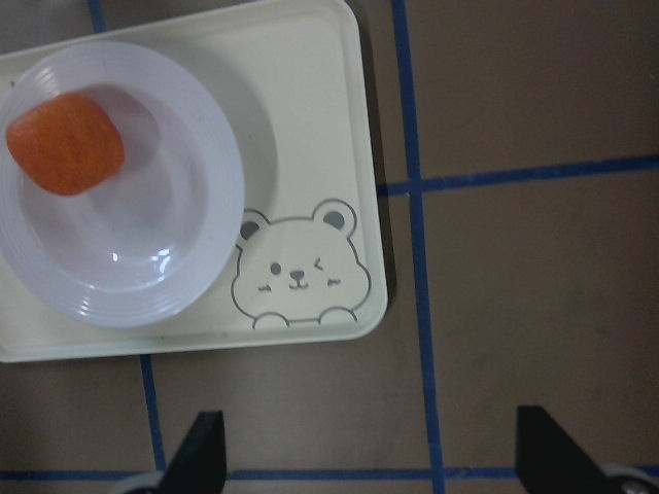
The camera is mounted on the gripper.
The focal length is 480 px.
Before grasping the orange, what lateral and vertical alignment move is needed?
198 mm left / 110 mm up.
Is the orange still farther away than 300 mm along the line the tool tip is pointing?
No.
